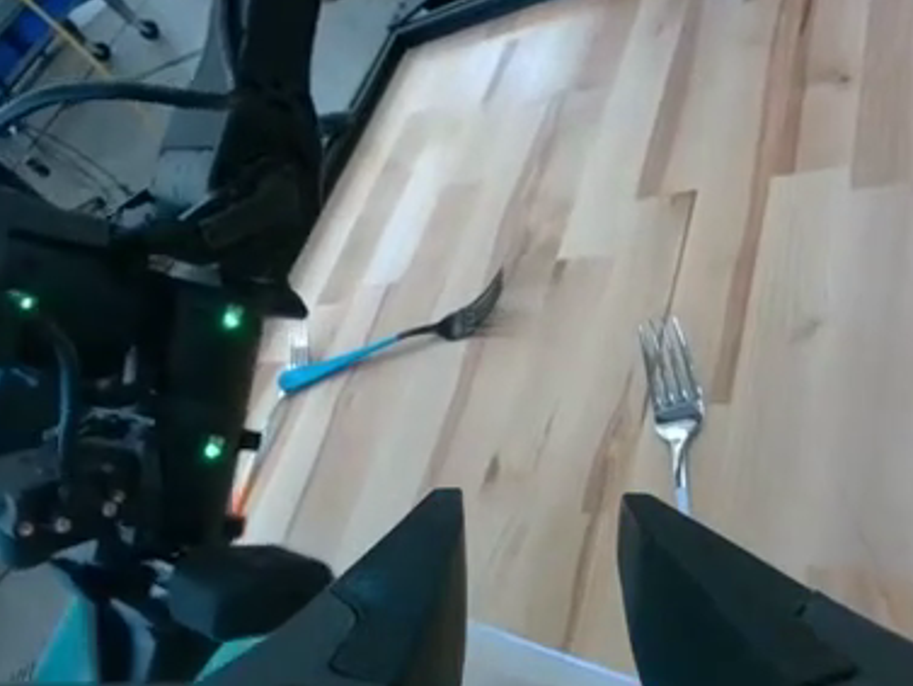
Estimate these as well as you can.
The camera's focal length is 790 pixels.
Please report the distance between the lens and the blue-handled fork at (x=461, y=323).
Options: 525 millimeters | 253 millimeters | 364 millimeters | 176 millimeters
525 millimeters

How much lateral travel brings the tool tip in line with the blue-handled fork at (x=461, y=323)? A rough figure will do.
left 19 millimeters

